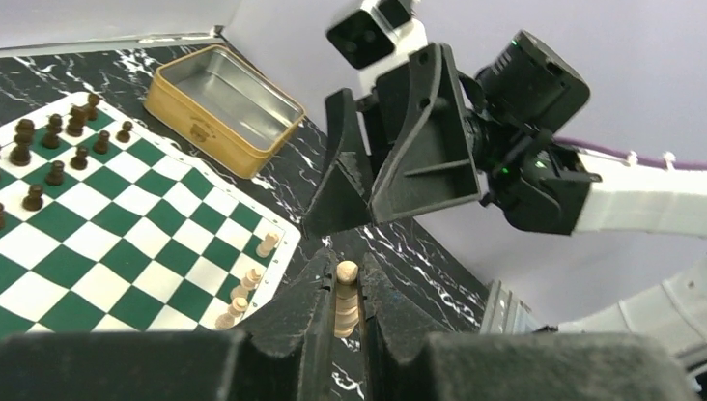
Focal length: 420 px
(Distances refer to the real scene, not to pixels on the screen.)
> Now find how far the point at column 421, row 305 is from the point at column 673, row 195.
approx. 381 millimetres
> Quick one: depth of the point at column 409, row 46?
approx. 300 millimetres
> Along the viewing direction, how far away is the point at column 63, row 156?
approx. 448 millimetres
